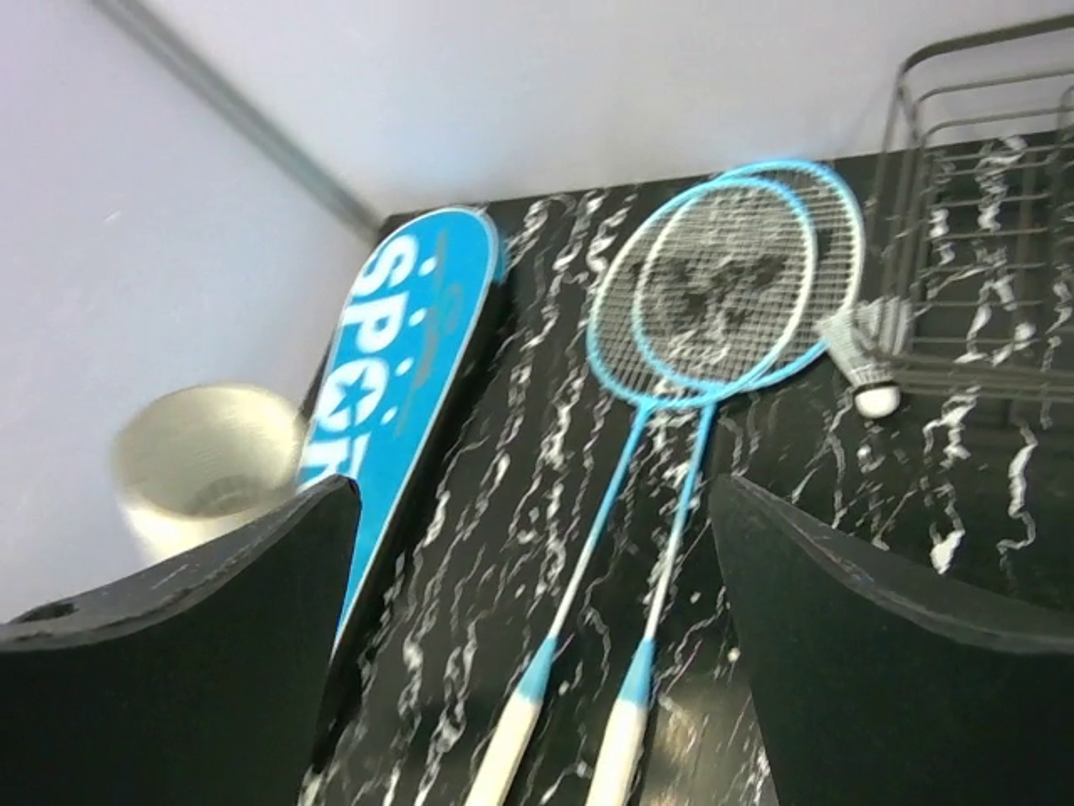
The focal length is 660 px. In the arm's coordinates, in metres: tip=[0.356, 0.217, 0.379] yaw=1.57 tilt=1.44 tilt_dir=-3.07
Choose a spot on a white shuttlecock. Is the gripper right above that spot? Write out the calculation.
White shuttlecock: at (881, 319)
Spot straight below the gripper: (831, 697)
Gap right in the image ~ 0.096 m
Gap up in the image ~ 0.222 m
Image right, in the arm's axes = (cos(yaw), sin(yaw)) = (cos(1.57), sin(1.57)) = (0.001, 1.000)
Image up, in the arm's axes = (-sin(yaw), cos(yaw)) = (-1.000, 0.001)
Move = gap right * image right + gap up * image up = 0.096 * (0.001, 1.000) + 0.222 * (-1.000, 0.001) = (-0.222, 0.096) m
Target = tip + move = (0.356, 0.217) + (-0.222, 0.096) = (0.134, 0.313) m
Length of the move = sqrt((-0.222)**2 + 0.096**2) = 0.242 m
Lined up (within 0.02 m)? 0.242 >= 0.02, so no
